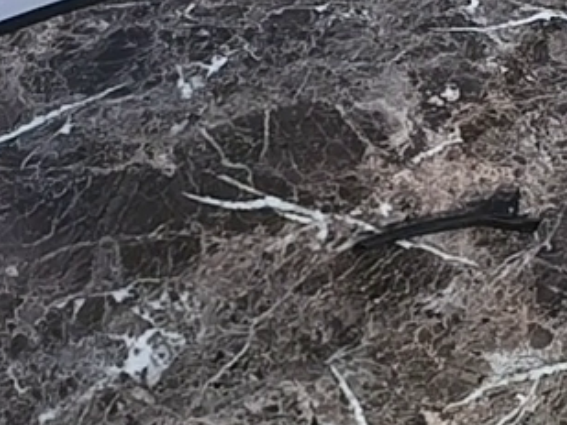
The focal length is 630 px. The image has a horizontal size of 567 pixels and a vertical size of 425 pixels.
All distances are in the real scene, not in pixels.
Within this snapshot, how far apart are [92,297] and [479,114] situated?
10.80 inches

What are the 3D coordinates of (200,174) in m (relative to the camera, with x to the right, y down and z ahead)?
(-0.047, -0.021, 0.357)

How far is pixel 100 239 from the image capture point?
0.328 metres

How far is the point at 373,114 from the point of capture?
0.396 metres

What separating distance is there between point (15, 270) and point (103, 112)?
0.112 metres

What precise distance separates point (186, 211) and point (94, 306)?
7.3cm

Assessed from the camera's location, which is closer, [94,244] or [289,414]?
[289,414]

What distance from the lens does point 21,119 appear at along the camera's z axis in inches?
14.07

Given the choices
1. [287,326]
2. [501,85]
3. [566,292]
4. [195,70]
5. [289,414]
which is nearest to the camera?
[289,414]

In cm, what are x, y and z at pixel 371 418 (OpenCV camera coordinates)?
(4.5, 10.3, 30.4)

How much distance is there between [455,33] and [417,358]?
25.0 cm

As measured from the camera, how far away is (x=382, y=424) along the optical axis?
11.93 inches

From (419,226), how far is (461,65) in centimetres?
14.4

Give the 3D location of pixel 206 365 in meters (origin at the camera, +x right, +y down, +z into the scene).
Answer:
(-0.038, 0.076, 0.305)

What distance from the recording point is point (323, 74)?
1.333 feet

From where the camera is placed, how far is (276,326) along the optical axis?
32.0 cm

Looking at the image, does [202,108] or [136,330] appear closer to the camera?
[136,330]

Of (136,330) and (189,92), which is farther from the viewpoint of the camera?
(189,92)

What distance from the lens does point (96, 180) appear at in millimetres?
345

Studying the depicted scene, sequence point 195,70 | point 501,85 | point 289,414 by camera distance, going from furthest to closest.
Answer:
point 501,85
point 195,70
point 289,414

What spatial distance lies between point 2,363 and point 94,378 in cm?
4.8

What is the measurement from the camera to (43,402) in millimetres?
282

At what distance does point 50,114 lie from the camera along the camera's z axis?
0.361 m
